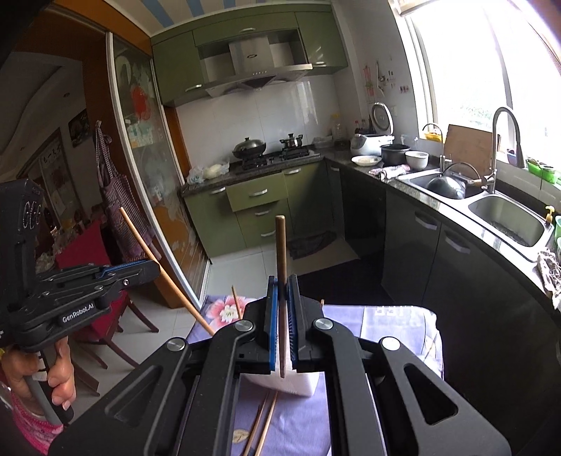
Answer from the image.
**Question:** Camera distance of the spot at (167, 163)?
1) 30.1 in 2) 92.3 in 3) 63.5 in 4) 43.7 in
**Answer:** 3

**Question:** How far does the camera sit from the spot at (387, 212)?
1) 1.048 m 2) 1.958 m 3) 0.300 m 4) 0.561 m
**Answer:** 1

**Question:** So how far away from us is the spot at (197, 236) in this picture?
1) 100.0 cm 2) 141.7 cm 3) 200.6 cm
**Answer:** 3

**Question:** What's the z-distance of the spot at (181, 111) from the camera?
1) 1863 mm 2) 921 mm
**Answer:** 1

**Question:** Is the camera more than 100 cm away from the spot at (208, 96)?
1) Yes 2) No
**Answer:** 1

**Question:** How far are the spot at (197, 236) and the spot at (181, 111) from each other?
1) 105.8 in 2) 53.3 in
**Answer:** 2

